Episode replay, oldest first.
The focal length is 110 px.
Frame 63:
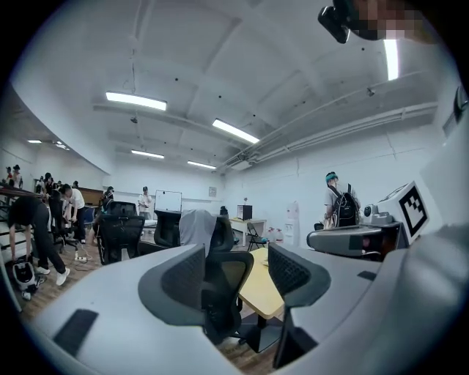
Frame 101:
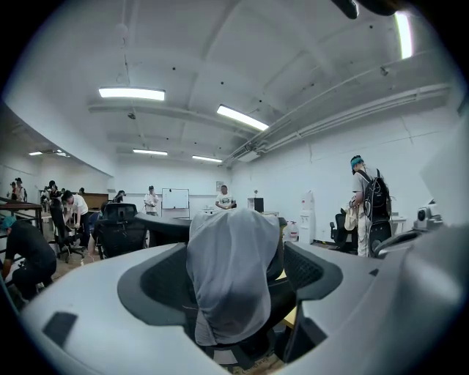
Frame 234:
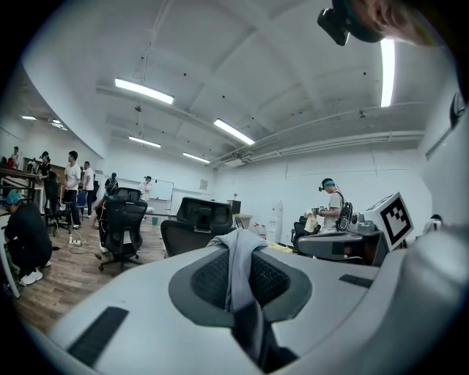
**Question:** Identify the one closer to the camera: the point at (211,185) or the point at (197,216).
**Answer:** The point at (197,216), I think.

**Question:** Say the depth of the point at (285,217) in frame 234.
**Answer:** Roughly 10.8 feet from the viewpoint.

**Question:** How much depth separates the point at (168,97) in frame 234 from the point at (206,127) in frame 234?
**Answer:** The gap is 6.2 feet.

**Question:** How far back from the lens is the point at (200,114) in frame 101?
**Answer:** Around 8.8 feet.

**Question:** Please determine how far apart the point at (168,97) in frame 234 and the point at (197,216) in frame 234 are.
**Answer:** It's about 7.6 feet.

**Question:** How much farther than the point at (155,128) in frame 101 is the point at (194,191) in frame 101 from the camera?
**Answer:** Roughly 6.8 feet farther from the camera.

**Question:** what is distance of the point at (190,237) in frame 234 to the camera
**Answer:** Around 1.9 feet.

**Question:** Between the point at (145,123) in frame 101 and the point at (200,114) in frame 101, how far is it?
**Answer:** It's about 6.1 feet.

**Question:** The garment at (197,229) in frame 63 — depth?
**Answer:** 1.0 feet or so.

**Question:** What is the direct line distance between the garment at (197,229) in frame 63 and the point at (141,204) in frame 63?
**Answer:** Estimated: 14.1 feet.

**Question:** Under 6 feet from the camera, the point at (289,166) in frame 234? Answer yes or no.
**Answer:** No.

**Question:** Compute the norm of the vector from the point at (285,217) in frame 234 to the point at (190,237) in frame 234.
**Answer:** I'd say 10.9 feet.

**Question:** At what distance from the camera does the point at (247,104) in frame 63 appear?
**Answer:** Approximately 8.3 feet.

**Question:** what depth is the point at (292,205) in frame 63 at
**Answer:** Roughly 9.9 feet.

